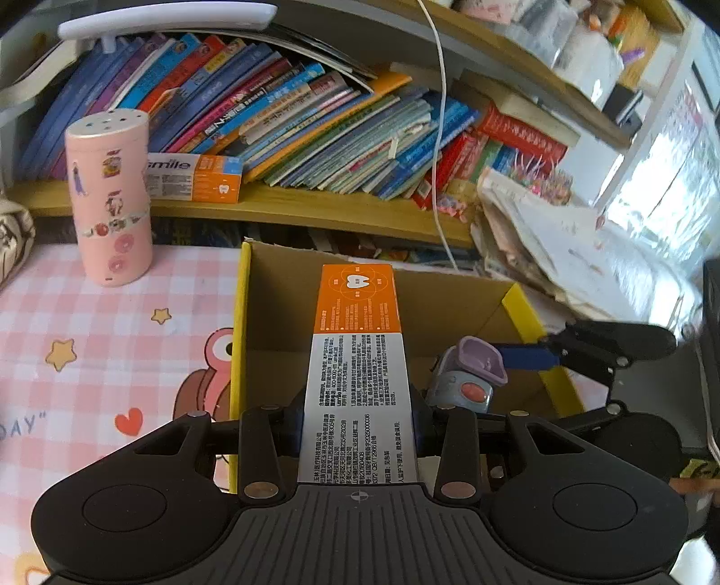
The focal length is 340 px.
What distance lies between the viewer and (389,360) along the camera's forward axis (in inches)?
5.00

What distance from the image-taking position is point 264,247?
0.215 metres

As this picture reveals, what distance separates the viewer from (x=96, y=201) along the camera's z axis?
8.27 inches

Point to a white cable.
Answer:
(436, 157)

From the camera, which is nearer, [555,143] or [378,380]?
[378,380]

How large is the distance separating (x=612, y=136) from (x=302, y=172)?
519 mm

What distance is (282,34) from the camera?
0.941 feet

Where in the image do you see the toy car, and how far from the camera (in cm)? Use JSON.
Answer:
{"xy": [468, 383], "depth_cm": 19.0}

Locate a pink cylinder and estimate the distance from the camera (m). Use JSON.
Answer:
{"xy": [110, 197], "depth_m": 0.217}

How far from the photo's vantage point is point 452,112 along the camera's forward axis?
41.1 centimetres

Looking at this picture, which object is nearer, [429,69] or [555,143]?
[429,69]

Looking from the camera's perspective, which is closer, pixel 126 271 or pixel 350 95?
pixel 126 271

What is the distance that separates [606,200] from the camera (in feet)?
1.537

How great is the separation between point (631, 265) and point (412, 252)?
875 millimetres

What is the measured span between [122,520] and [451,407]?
0.554 feet

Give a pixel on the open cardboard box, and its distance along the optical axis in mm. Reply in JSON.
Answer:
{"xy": [240, 323], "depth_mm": 165}

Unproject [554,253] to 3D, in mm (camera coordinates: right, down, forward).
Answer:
(242, -74, 370)

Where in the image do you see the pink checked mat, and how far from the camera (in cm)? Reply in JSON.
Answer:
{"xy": [113, 341], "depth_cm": 24.3}

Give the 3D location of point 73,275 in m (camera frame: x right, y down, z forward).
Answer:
(-0.314, -0.040, 0.265)

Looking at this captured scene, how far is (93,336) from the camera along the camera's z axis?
0.237 m

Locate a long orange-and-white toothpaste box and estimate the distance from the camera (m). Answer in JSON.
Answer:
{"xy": [358, 360], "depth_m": 0.126}

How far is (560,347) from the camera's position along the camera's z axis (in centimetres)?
18.5

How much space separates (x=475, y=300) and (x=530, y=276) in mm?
102
